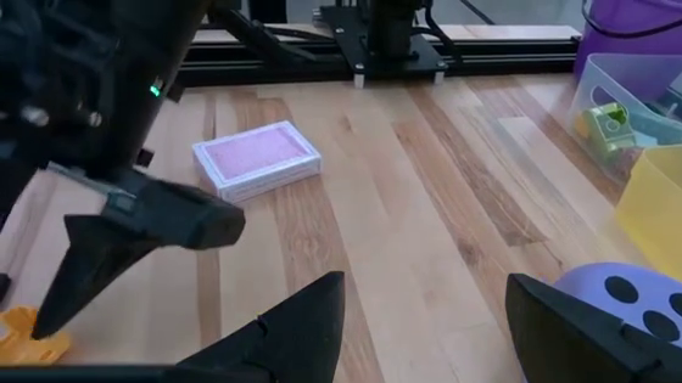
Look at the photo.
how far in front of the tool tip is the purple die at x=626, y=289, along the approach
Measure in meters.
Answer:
0.083 meters forward.
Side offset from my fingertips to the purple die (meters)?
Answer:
Estimate: 0.111 meters to the right.
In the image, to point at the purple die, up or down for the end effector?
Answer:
Down.
